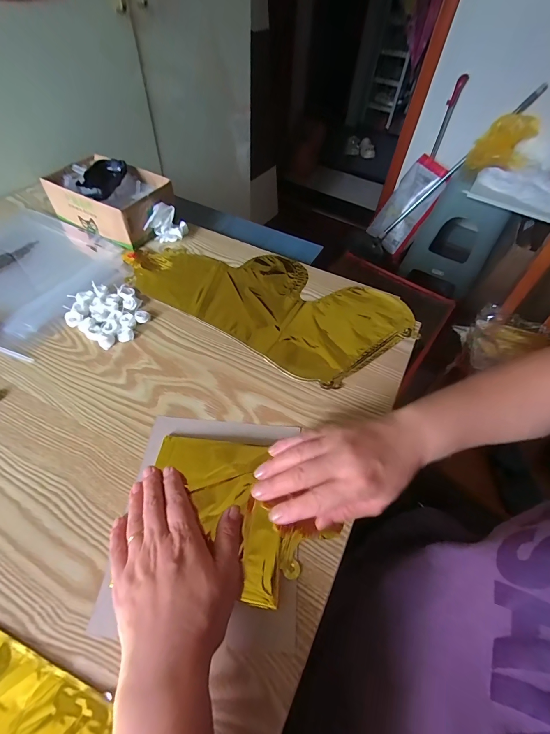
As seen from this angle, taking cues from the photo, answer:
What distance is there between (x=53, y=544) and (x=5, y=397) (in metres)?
0.189

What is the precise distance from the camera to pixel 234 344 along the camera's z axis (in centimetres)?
43.8

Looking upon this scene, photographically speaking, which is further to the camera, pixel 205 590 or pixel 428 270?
pixel 428 270

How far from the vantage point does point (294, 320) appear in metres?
0.462

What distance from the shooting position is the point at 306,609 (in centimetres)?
26.6

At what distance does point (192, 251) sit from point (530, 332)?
84.8 cm

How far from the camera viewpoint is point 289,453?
296 mm

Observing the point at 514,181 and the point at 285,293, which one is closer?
the point at 285,293

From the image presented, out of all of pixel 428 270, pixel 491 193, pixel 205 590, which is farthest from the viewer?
pixel 428 270

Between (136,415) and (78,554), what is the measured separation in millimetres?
139

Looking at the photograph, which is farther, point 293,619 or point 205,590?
point 293,619

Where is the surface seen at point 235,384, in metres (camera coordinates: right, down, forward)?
(-0.049, 0.022, 0.398)

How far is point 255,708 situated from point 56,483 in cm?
25.7

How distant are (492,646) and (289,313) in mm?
388

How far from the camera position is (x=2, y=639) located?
247 millimetres

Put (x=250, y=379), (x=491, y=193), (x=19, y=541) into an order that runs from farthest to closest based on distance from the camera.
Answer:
(x=491, y=193) → (x=250, y=379) → (x=19, y=541)

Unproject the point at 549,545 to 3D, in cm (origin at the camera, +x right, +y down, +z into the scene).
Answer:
(16.1, 10.4, 18.8)

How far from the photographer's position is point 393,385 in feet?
1.345

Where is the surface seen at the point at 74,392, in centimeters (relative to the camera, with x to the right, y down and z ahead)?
(-23.8, 3.1, 38.2)

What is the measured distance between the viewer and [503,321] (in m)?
0.839

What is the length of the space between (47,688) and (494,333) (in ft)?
3.262

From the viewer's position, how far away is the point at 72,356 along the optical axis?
414mm

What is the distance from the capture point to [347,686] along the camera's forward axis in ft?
1.035
